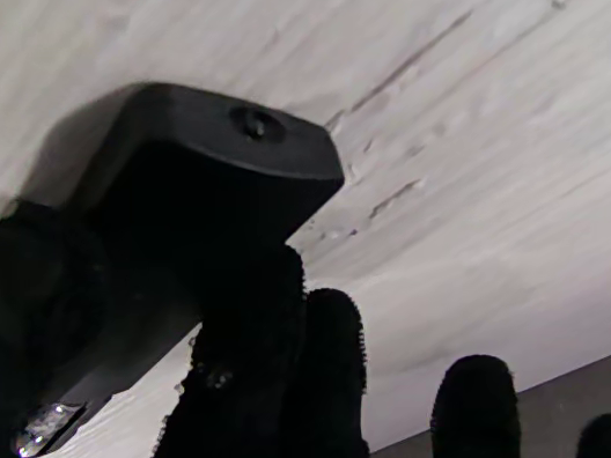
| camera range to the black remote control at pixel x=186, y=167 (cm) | 8.8 |
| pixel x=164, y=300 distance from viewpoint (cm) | 11.5 |
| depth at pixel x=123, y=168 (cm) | 8.7 |
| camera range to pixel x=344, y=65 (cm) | 9.8 |
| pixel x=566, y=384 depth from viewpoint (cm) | 44.7 |
